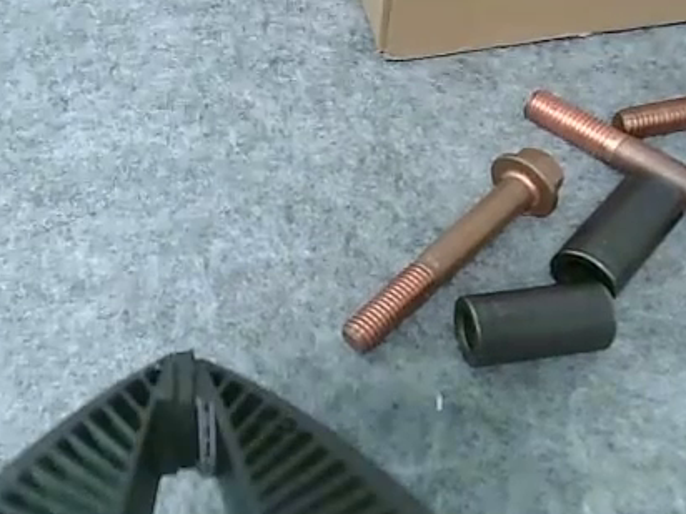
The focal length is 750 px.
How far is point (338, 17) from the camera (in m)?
0.258
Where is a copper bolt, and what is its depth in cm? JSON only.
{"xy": [526, 178], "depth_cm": 20.3}
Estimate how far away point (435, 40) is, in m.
0.239
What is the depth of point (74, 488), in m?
0.096
